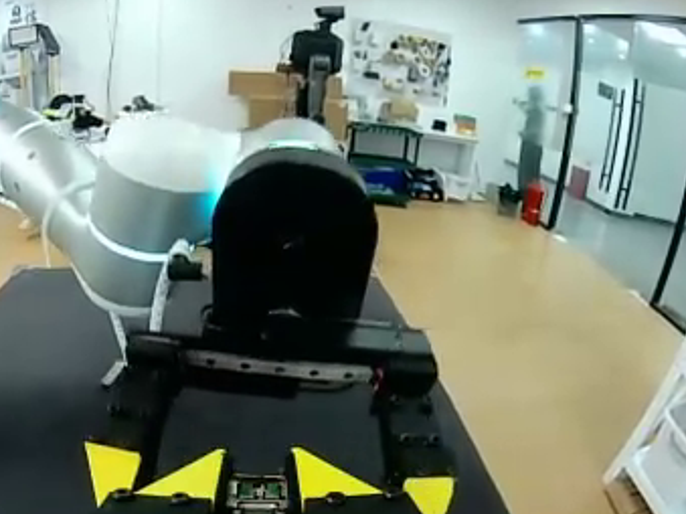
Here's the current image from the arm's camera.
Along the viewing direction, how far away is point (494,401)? about 1.62 m
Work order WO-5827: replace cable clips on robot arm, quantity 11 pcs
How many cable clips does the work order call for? The work order calls for 11 pcs of cable clips.
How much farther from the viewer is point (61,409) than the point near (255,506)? about 0.28 m
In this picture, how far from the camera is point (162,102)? about 3.56 m
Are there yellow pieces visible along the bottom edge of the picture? Yes, there are yellow pieces along the bottom edge.
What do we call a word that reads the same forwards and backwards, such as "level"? A word that reads the same both ways is called a palindrome.
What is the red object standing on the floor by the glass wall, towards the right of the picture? A fire extinguisher
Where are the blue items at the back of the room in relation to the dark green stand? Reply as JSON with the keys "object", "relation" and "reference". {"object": "blue items", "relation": "under", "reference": "dark green stand"}
